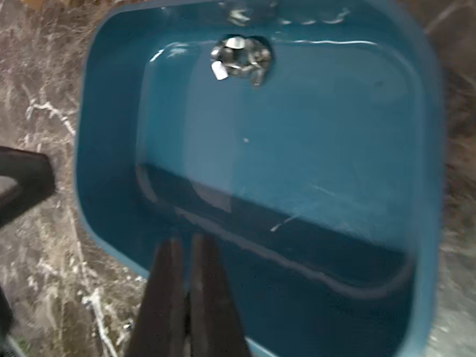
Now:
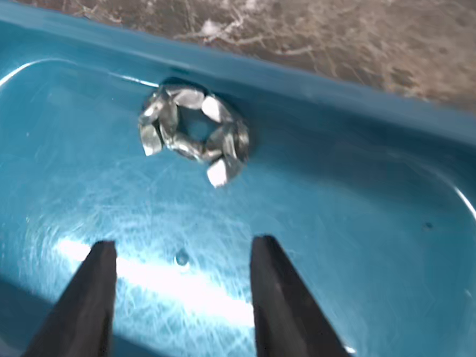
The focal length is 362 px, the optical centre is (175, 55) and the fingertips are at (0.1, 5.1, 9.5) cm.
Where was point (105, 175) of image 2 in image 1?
[202, 97]
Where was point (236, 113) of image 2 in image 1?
[261, 43]
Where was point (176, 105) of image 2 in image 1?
[229, 47]
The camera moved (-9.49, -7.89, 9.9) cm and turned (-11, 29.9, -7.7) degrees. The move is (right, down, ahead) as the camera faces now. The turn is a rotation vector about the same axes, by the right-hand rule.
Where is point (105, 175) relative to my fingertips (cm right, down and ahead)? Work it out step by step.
Match in image 1: (202, 97)
Lens distortion: small
Without the rotation = (202, 97) rotated by (11, -29.9, 7.7) degrees = (0, 16)
Parallax in y = 16 − 175 = -159 px
Pixels from centre = 16 − 55 = -39 px
Depth = (focal length × move down − pixels from centre × move ahead) / parallax = (362 × (-7.89) − (-39) × 9.9) / (-159) = (-2856.18 − (-386.1)) / (-159) = -2470.08 / (-159) = 15.5 cm
Right of the camera ≈ -3.0 cm
Down from the camera ≈ 4.8 cm
Offset = (right, down, depth) − fingertips = (-3.0, 4.8, 15.5) − (0.1, 5.1, 9.5) = (-3.1, -0.3, 6.0) cm
Between the fingers? no
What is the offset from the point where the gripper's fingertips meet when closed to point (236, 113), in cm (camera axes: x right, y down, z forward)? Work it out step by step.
Match in image 1: (261, 43)
Lens distortion: small
Without the rotation = (261, 43) rotated by (11, -29.9, 7.7) degrees = (73, -31)
Parallax in x = 73 − 236 = -163 px
Pixels from centre = 73 − 175 = -102 px
Depth = (focal length × move right − pixels from centre × move ahead) / parallax = (362 × (-9.49) − (-102) × 9.9) / (-163) = (-3435.38 − (-1009.8)) / (-163) = -2425.58 / (-163) = 14.9 cm
Right of the camera ≈ 2.5 cm
Down from the camera ≈ 2.2 cm
Offset = (right, down, depth) − fingertips = (2.5, 2.2, 14.9) − (0.1, 5.1, 9.5) = (2.4, -2.9, 5.4) cm
Between the fingers? no
